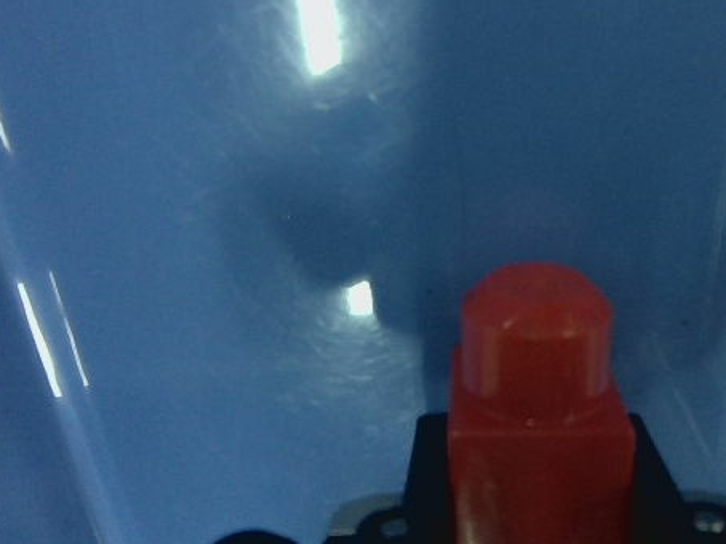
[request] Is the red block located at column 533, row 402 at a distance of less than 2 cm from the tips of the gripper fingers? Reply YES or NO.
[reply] NO
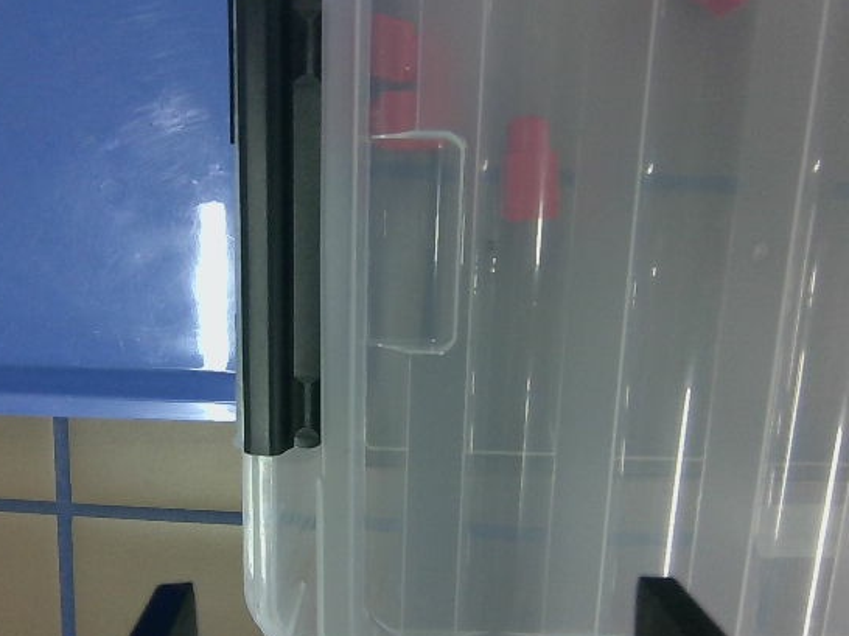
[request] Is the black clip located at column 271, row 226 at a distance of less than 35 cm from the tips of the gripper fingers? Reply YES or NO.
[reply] YES
